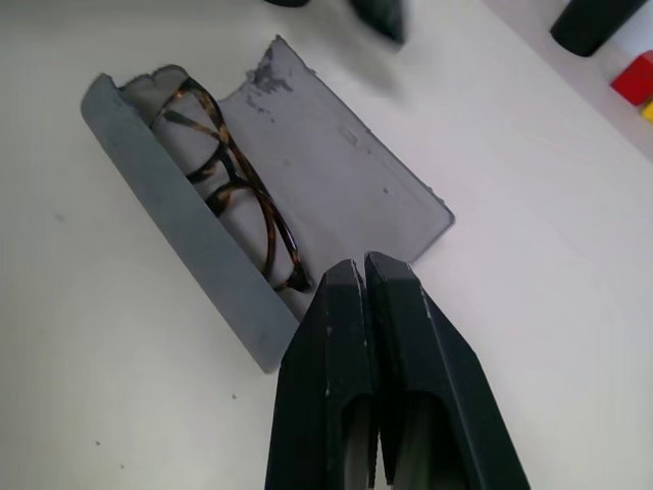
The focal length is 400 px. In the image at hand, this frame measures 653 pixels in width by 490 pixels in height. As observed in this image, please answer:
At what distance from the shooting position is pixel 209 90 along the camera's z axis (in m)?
0.23

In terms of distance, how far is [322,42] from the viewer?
0.976ft

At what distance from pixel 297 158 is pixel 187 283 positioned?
0.09 meters

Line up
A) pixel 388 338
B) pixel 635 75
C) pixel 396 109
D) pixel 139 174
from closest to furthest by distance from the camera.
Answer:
pixel 388 338, pixel 139 174, pixel 396 109, pixel 635 75

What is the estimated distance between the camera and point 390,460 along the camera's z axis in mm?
65

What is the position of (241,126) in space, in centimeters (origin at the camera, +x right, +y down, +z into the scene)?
(-4.5, -6.6, 22.5)

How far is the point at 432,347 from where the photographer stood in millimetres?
63

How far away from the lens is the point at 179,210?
0.17m

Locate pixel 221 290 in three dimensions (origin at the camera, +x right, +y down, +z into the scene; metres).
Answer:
(-0.041, 0.019, 0.164)

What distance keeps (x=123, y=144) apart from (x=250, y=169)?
6.1 centimetres

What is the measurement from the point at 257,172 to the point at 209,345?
9.5 centimetres

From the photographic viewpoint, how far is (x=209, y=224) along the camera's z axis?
0.557 ft

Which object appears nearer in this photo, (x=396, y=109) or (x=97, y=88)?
(x=97, y=88)

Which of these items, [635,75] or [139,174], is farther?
[635,75]

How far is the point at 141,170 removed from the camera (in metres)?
0.18

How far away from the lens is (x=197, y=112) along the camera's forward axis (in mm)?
217

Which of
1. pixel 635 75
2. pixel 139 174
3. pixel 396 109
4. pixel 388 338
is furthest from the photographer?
pixel 635 75

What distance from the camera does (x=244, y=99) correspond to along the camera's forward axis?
233 mm

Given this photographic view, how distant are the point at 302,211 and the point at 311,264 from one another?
0.03 meters

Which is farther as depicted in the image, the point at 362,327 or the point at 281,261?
the point at 281,261

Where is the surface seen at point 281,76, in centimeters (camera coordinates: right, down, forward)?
(-2.5, -10.2, 24.3)

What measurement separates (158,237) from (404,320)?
145 mm

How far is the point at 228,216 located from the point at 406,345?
5.91 inches
